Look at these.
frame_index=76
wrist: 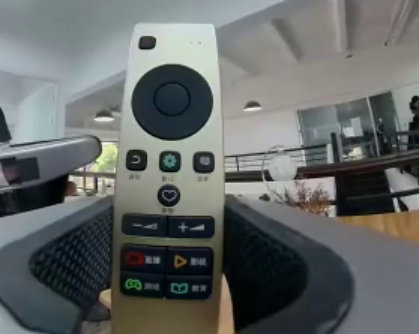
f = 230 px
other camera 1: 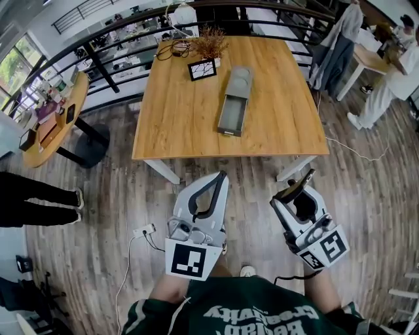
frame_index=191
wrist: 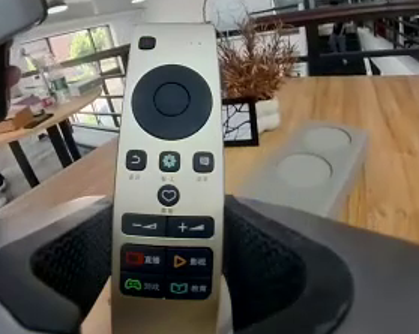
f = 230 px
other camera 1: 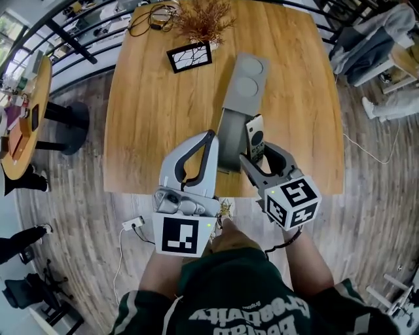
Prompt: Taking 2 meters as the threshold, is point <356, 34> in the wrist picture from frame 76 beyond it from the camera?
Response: Yes

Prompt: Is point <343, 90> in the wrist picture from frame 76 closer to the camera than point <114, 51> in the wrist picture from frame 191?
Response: No

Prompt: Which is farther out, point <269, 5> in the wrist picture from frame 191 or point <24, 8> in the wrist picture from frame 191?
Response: point <269, 5> in the wrist picture from frame 191

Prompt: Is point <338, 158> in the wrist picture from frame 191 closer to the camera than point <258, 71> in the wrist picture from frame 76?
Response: Yes

